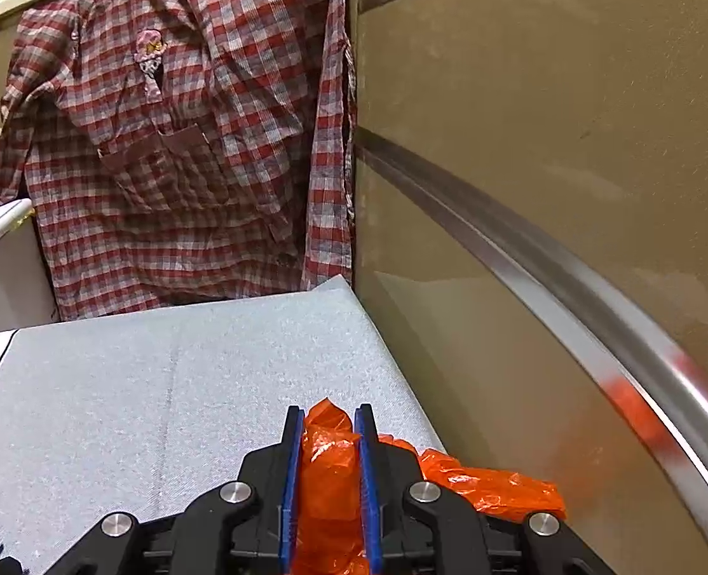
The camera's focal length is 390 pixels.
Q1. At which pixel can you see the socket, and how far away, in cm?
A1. not visible

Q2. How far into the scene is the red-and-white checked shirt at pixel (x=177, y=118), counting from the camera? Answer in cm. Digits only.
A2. 57.9

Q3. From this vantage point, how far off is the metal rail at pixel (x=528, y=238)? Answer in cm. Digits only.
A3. 17.7

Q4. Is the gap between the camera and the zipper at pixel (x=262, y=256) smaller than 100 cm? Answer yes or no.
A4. no zipper in this image

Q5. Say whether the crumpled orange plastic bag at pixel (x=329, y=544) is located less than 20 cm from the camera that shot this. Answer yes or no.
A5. yes

